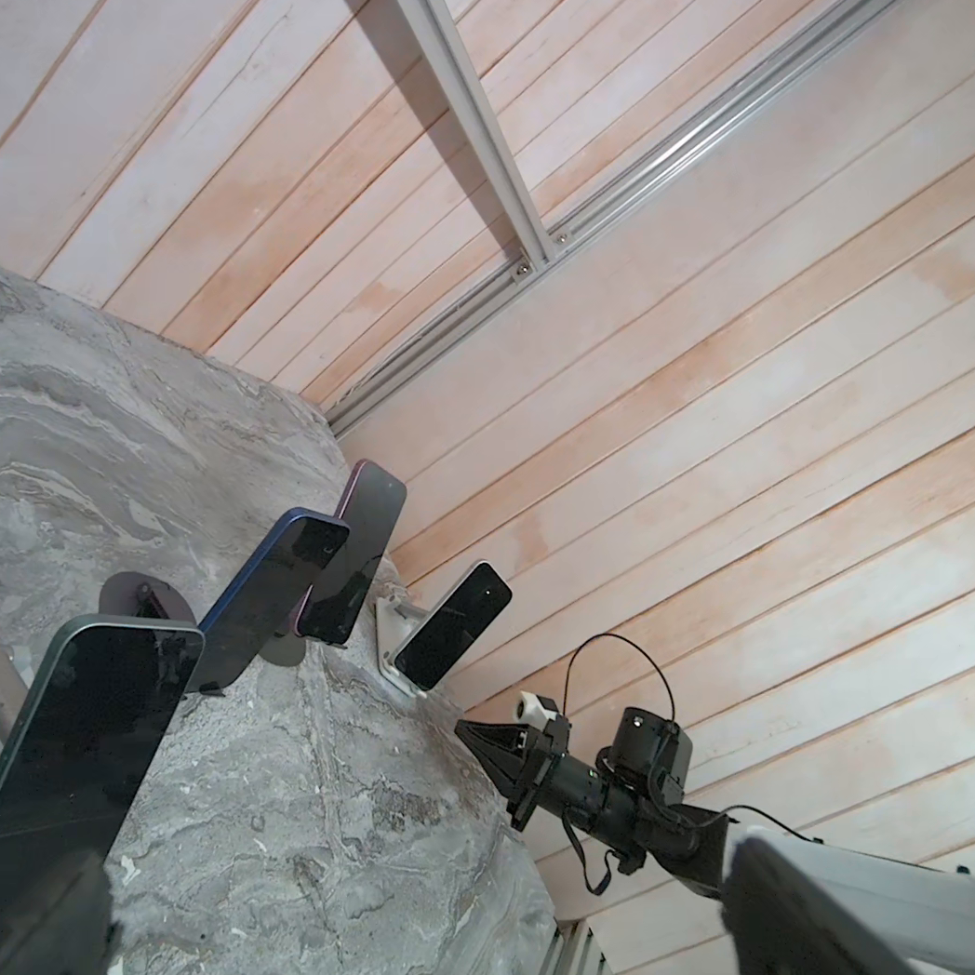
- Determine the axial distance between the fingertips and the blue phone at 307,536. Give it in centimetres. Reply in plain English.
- 28.7 cm more.
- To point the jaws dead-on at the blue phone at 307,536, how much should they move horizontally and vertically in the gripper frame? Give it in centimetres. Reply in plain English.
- The gripper should go 6.4 cm left and 9.6 cm down.
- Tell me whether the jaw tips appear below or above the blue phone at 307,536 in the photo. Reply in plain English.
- In the photo, the jaw tips are below the blue phone at 307,536.
